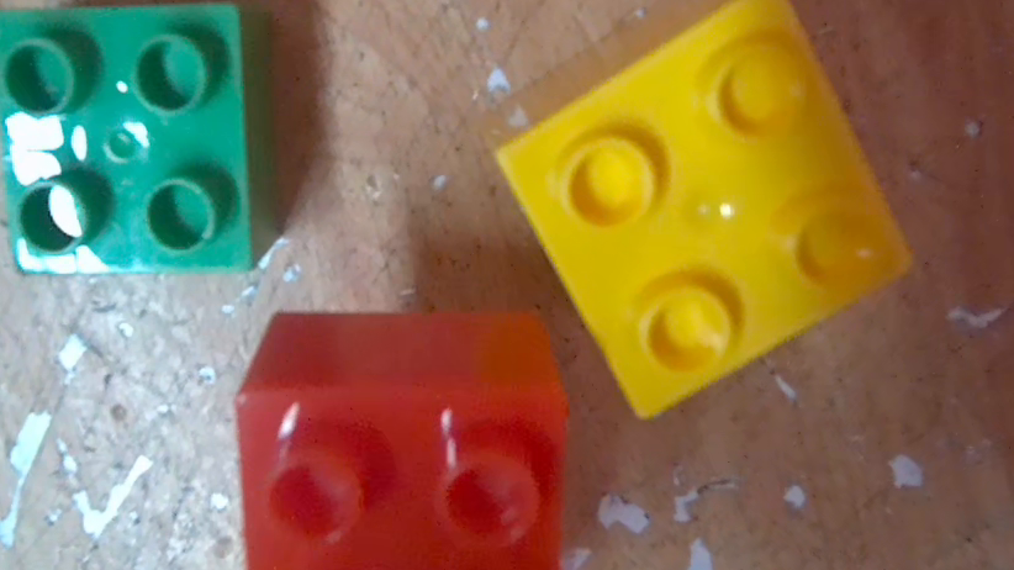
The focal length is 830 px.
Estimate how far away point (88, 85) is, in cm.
10.3
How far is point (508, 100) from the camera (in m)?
0.119
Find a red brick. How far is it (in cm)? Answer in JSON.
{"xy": [400, 531], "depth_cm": 7.9}
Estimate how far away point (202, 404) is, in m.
0.130
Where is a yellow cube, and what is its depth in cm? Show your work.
Location: (701, 195)
Edge pixels: (555, 269), (842, 110)
Size in pixels = √((842 - 555)² + (269 - 110)²) = 328 px
Real size ≈ 3.3 cm
Depth = focal length · real size / size in pixels = 830 · 3.3 / 328 = 8.4 cm
